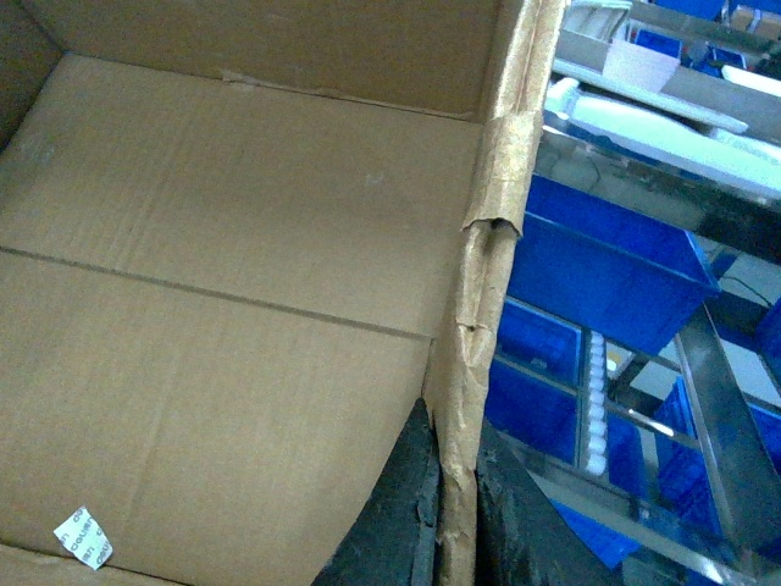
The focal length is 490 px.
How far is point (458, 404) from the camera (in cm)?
7.7
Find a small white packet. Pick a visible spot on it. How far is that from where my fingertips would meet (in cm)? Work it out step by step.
Where the fingertips would meet: at (441, 414), depth ≈ 10.1 cm
Small white packet: at (77, 535), depth ≈ 24.3 cm
Ahead = object depth − fingertip depth = 24.3 − 10.1 = 14.2 cm
Right of the fingertips ≈ -16.7 cm
Down from the fingertips ≈ 9.2 cm
Straight-line distance = √(ahead² + right² + down²) = √(14.2² + (-16.7)² + 9.2²) = 23.8 cm
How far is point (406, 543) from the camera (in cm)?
6.6
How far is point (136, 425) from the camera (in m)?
0.254
